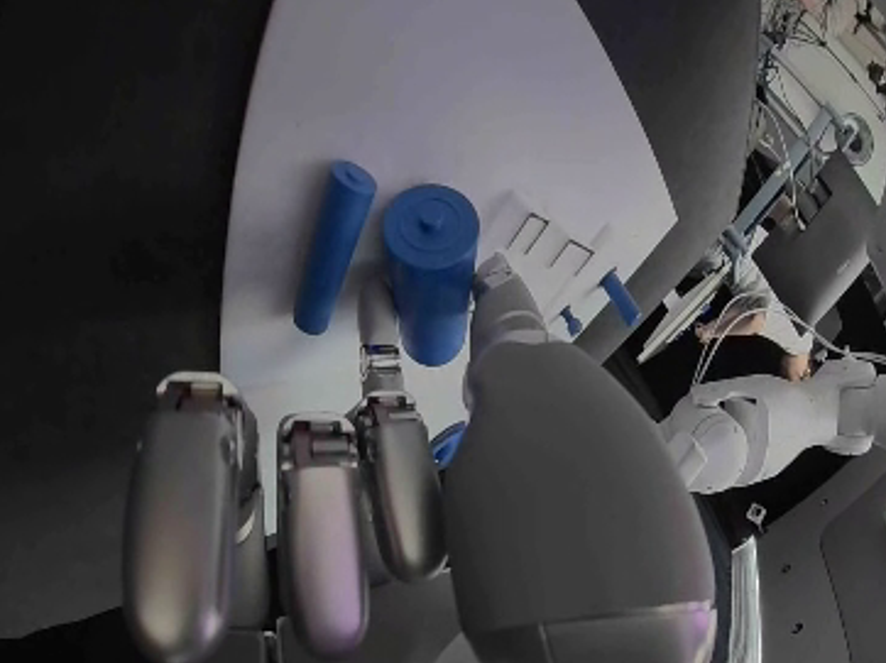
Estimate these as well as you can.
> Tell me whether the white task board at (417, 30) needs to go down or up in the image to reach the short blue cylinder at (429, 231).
down
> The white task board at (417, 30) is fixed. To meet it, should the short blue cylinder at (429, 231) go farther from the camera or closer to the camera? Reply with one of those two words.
closer
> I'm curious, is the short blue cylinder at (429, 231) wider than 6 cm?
no
